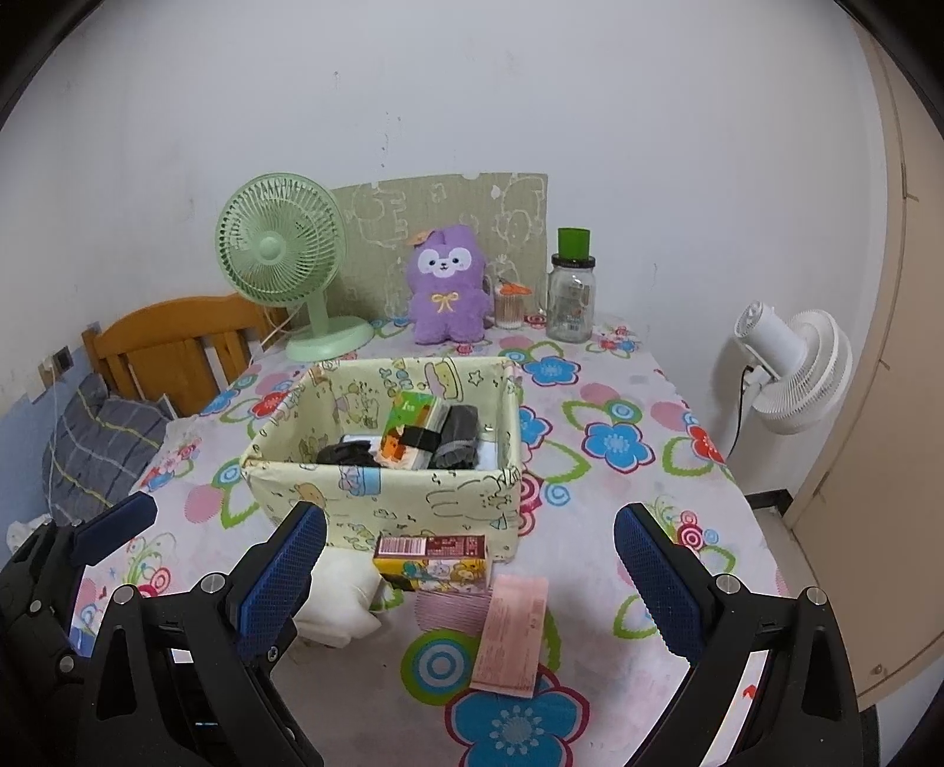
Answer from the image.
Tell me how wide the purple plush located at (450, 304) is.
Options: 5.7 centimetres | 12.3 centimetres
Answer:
12.3 centimetres
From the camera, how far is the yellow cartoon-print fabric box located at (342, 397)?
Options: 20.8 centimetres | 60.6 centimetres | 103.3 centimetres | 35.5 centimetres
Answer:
35.5 centimetres
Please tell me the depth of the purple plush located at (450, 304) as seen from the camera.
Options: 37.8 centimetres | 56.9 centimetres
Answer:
56.9 centimetres
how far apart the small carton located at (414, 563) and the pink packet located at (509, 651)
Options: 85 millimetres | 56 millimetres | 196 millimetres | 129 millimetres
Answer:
85 millimetres
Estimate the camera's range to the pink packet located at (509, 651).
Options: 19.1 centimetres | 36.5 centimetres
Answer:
19.1 centimetres
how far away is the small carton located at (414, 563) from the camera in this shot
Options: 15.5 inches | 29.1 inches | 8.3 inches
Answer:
8.3 inches
